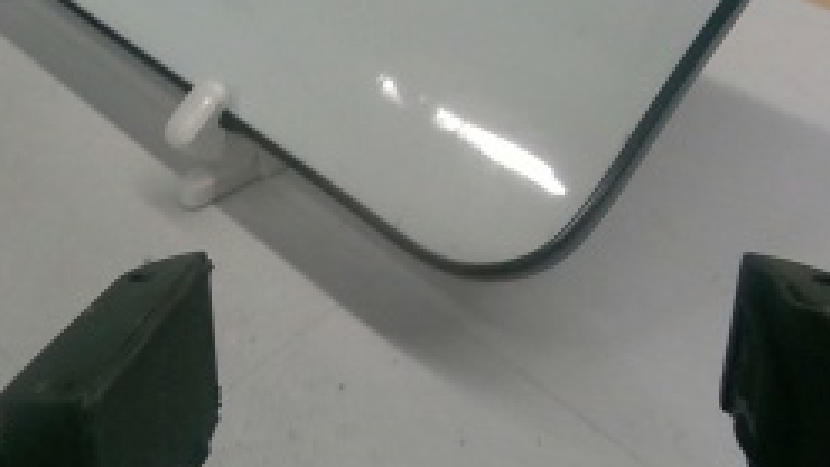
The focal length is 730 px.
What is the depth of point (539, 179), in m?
0.17
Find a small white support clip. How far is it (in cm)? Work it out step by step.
Pixel: (230, 159)
Endpoints: (189, 92), (234, 190)
Span in pixels = sqrt((234 - 189)^2 + (190 - 92)^2) = 108 px
True span ≈ 3.4 cm
Distance = focal length * true span / span in pixels = 730 * 3.4 / 108 = 23.0 cm
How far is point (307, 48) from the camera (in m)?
0.21
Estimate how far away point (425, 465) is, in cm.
17.5
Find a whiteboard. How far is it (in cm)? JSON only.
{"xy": [451, 15], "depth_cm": 19.2}
